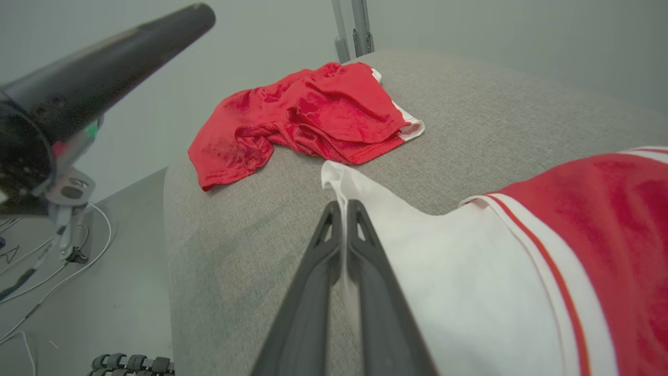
Which object has the greater depth, point (297,46) or point (452,16)? Use a full sentence.
Of point (297,46) and point (452,16), the more remote from the camera is point (297,46).

What margin of depth does point (82,256) have over point (523,154)? Use a full sentence.
The extra depth of point (82,256) over point (523,154) is 24.8in.

What's the depth of point (476,24) in this frame? Use a full sentence.
The camera is separated from point (476,24) by 25.1in.

hey which is further back, point (607,119) or point (216,96)
Use a full sentence.
Of point (607,119) and point (216,96), the more distant from the viewpoint is point (216,96).

